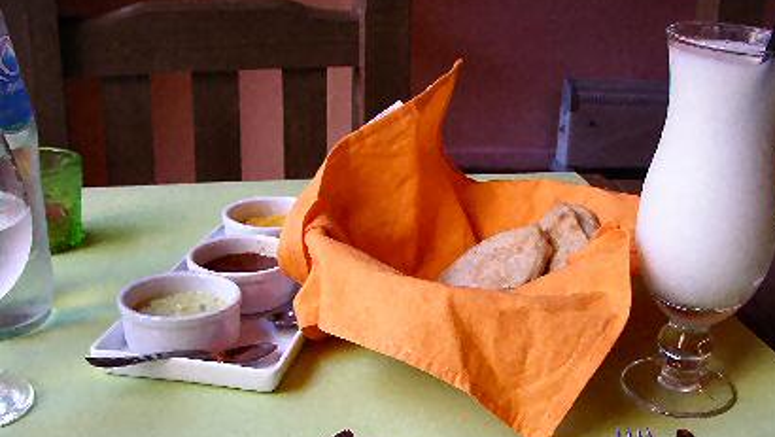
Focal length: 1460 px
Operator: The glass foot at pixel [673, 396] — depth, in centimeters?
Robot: 80.9 cm.
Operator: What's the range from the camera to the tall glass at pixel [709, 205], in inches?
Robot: 30.9 in.
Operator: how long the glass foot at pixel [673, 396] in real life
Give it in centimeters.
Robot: 6.4 cm.
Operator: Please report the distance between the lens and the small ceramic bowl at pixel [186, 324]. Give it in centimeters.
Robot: 79.1 cm.
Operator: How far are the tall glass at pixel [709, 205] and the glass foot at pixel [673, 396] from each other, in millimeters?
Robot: 108 mm.
